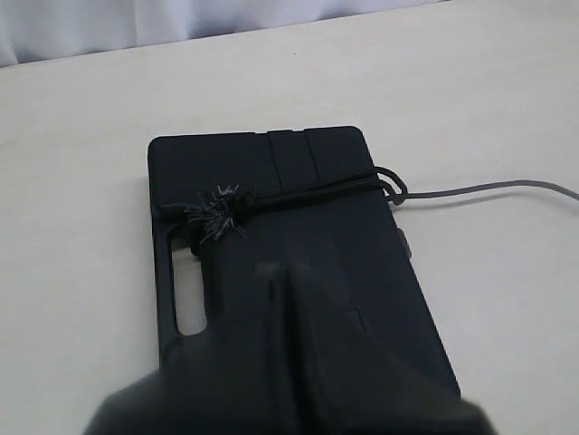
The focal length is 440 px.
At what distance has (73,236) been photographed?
0.418 meters

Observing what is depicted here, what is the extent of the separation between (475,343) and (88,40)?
534mm

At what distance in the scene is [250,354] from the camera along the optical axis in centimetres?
7.2

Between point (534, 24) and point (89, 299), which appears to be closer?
point (89, 299)

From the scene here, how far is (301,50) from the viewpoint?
0.605 meters

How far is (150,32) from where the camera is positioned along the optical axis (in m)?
0.562

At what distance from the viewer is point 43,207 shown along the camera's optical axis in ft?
1.411

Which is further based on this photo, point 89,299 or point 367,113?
point 367,113

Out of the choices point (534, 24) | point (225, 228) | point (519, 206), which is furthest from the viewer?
point (534, 24)

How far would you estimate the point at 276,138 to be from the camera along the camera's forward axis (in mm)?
441

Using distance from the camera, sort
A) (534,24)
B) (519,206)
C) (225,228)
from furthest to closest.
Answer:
(534,24), (519,206), (225,228)

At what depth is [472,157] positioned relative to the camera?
0.531 metres

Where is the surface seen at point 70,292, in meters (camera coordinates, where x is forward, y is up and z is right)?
(0.389, -0.082, -0.188)

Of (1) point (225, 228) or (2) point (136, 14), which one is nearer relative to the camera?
(1) point (225, 228)

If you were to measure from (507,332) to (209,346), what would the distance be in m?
0.409

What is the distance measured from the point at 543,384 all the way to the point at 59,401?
395 mm

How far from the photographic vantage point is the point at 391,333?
33.9cm

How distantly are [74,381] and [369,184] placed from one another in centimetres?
29.3

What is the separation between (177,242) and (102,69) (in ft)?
0.861

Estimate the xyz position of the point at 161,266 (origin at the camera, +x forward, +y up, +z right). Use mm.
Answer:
(370, -57, -105)

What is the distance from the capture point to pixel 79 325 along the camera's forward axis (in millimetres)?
374

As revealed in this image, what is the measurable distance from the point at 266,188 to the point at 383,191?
110 millimetres

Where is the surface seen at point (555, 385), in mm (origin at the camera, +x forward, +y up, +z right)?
(387, -162, 230)
